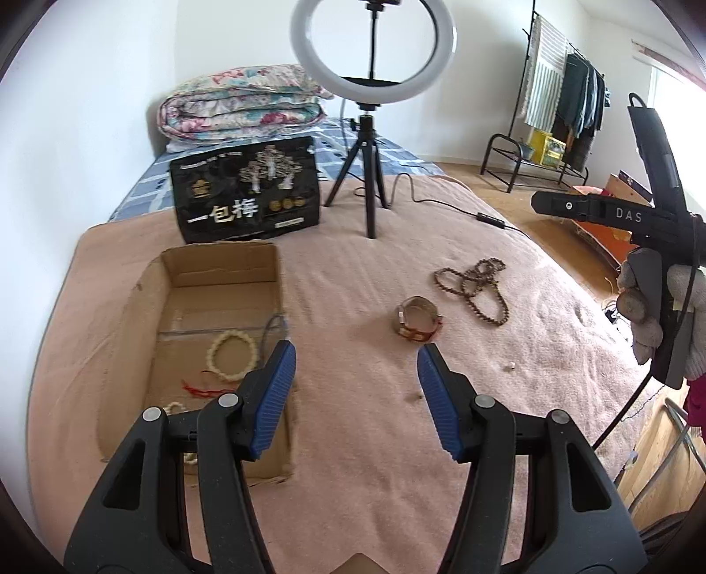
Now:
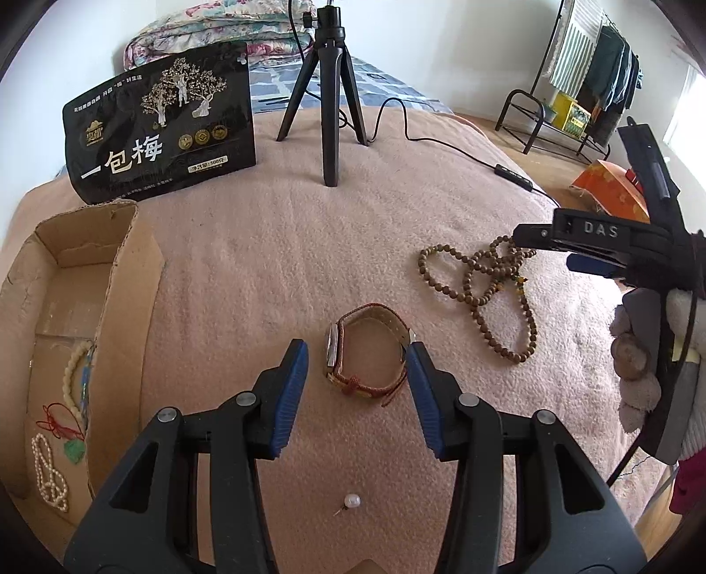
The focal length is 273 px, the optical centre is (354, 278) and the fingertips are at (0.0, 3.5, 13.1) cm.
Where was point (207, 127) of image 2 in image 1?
[291, 197]
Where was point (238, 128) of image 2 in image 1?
[310, 199]
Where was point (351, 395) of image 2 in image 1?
[412, 340]
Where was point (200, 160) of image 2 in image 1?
[284, 219]
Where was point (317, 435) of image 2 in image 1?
[399, 362]
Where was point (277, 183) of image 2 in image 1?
[339, 237]
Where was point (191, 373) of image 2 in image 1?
[321, 339]
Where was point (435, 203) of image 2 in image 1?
[439, 244]
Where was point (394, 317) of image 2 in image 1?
[428, 302]
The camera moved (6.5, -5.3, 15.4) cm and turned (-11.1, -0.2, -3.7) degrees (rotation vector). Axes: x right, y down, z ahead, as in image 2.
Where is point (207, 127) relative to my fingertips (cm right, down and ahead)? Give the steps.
In image 1: (291, 197)
Lens distortion: too large to triangulate
Estimated depth ≈ 22.3 cm
Right of the camera ≈ -15.4 cm
Down from the camera ≈ -15.8 cm
Offset = (right, down, depth) - fingertips = (-15.4, -15.8, 22.3) - (0.0, 3.5, 13.1) = (-15.4, -19.3, 9.2) cm
Is that point where the fingertips would close? no
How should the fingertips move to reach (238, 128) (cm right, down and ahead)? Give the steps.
In image 1: (310, 199)
Lens distortion: too large to triangulate
Estimated depth ≈ 23.9 cm
Right of the camera ≈ -12.3 cm
Down from the camera ≈ -15.9 cm
Offset = (right, down, depth) - fingertips = (-12.3, -15.9, 23.9) - (0.0, 3.5, 13.1) = (-12.3, -19.4, 10.8) cm
Is that point where the fingertips would close? no
